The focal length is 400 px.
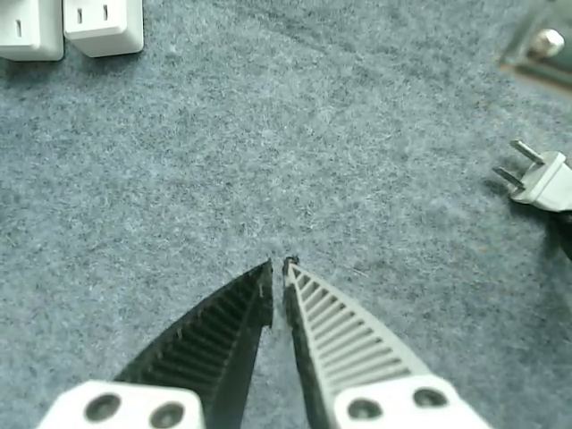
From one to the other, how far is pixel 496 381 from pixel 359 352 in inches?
4.38

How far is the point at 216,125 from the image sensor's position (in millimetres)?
187

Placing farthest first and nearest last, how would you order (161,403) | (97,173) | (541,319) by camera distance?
(97,173) > (541,319) > (161,403)

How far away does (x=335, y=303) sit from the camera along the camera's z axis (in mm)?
113

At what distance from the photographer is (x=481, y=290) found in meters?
0.172

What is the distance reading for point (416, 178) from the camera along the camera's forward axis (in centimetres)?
17.7

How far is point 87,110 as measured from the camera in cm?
19.4

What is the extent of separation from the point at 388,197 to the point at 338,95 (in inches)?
2.02

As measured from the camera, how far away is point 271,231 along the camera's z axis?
18.1 centimetres

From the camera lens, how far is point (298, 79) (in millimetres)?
185

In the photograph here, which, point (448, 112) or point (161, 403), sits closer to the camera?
point (161, 403)

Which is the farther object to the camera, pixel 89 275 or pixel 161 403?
pixel 89 275

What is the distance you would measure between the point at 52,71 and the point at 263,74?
0.342 ft

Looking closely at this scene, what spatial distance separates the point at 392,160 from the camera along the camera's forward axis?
0.178 m

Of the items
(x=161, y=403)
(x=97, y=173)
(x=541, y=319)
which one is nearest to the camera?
(x=161, y=403)

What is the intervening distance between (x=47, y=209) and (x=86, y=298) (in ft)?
0.153

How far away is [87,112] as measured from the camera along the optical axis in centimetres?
19.4

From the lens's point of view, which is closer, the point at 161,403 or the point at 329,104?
the point at 161,403

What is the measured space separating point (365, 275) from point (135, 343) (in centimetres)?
10.9

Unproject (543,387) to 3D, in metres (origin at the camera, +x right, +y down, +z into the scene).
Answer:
(0.107, 0.072, 0.167)

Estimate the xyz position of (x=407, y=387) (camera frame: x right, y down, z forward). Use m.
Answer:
(0.024, 0.033, 0.078)

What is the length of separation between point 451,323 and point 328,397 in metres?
0.112

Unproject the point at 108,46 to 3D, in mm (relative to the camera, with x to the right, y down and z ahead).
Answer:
(-81, -77, 185)
